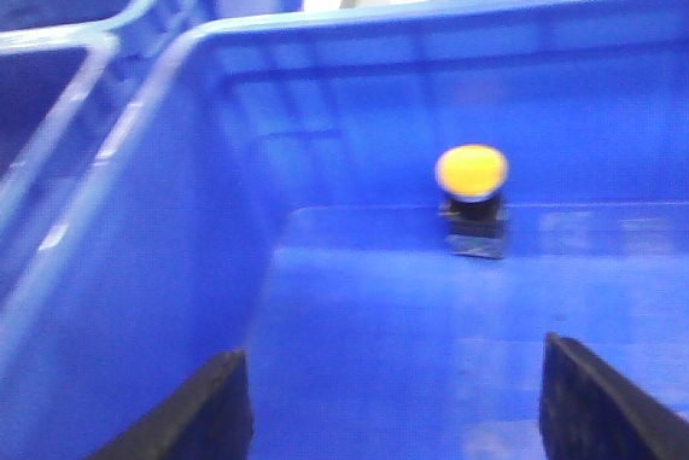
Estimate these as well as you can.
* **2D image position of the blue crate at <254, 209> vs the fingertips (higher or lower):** Higher.
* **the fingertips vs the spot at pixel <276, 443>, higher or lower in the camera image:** Higher.
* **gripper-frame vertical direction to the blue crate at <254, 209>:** Down.
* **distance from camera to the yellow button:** 13.9 in.
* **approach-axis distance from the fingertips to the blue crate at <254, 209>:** 11.7 in.
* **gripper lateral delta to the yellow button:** Right: 1.9 in.
